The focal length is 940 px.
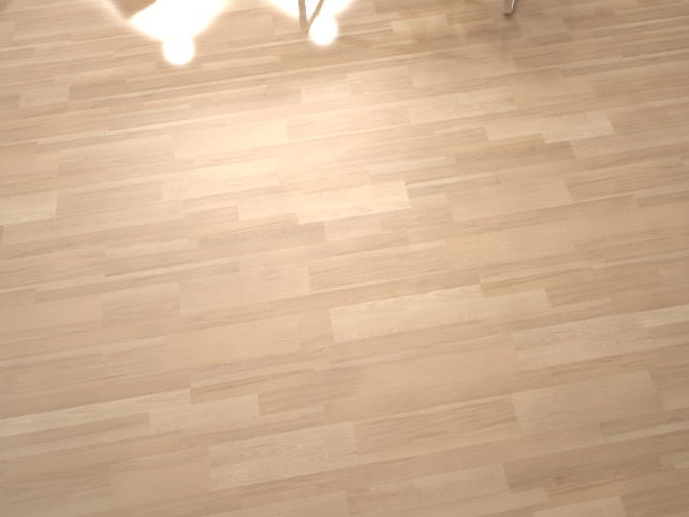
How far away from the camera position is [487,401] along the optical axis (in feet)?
6.93

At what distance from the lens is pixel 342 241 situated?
2.37m

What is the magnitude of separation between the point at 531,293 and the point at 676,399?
38cm

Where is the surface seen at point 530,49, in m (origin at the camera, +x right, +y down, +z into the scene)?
(0.56, -0.61, 2.73)

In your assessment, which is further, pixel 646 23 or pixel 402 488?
pixel 646 23

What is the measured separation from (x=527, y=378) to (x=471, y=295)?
23 cm

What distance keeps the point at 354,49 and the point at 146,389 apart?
1179 millimetres

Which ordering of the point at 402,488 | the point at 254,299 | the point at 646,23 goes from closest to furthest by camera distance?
the point at 402,488 < the point at 254,299 < the point at 646,23

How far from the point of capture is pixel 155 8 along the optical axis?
2920 millimetres

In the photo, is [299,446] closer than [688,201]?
Yes

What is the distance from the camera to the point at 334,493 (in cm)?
202

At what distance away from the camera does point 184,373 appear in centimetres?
218

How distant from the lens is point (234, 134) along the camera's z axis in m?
2.59

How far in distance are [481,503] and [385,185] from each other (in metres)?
0.83

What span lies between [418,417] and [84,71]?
4.75ft

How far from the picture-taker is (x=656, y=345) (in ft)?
7.11

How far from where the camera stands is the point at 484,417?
6.87 feet

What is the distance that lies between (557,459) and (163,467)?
0.81 m

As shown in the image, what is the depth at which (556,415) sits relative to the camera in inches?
82.2

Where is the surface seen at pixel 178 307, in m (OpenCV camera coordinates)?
(-0.39, 0.11, 2.28)

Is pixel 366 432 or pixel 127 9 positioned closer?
pixel 366 432

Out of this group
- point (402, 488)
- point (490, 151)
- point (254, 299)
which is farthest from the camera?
point (490, 151)

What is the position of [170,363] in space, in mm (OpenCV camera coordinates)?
(-391, 227, 2200)
